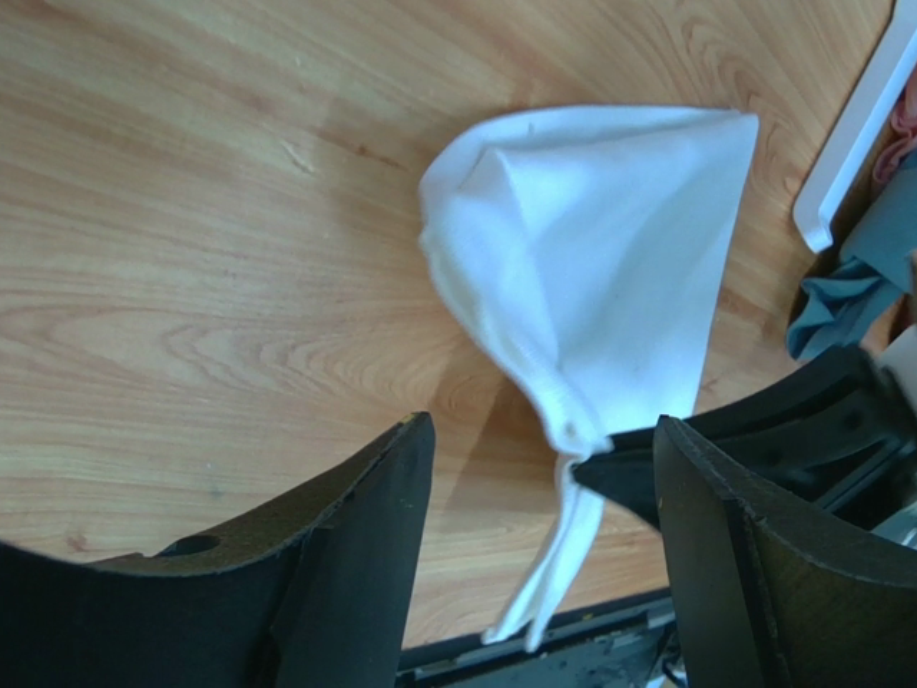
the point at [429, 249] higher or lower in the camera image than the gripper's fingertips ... Higher
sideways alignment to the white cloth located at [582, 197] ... Right by 1.6 cm
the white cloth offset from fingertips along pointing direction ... 16.0 cm
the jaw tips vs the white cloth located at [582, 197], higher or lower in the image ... Lower
